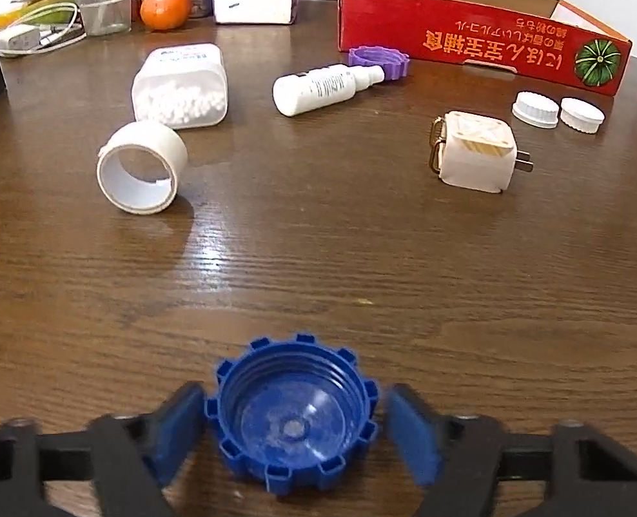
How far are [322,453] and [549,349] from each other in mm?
108

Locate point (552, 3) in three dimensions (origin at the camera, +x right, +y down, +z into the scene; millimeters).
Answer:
(342, -371, 568)

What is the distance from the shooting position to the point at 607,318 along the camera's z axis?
19.8 centimetres

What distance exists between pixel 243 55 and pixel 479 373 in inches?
15.21

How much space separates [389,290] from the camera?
8.16 inches

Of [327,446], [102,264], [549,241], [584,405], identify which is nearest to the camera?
[327,446]

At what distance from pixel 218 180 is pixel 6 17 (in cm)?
59.1

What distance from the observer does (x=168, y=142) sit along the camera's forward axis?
22.7 cm

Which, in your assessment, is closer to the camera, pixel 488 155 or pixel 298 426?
pixel 298 426

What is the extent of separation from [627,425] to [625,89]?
1.643 feet

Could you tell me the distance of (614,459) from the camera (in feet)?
0.244

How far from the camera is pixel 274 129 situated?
0.316 m

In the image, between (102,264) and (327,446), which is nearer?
(327,446)

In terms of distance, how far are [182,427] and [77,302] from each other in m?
0.112

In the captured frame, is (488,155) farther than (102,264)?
Yes

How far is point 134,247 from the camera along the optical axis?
22.1 cm

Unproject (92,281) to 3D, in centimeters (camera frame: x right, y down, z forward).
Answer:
(-10.3, 1.0, 20.3)

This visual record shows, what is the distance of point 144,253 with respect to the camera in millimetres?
218

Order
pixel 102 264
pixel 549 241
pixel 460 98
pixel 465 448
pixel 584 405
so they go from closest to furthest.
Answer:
pixel 465 448 < pixel 584 405 < pixel 102 264 < pixel 549 241 < pixel 460 98

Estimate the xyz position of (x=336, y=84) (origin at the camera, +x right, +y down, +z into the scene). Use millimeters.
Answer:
(13, -126, 332)

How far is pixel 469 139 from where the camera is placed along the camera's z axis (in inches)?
9.98

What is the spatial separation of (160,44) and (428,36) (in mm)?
287

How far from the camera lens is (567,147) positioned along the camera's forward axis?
329 mm
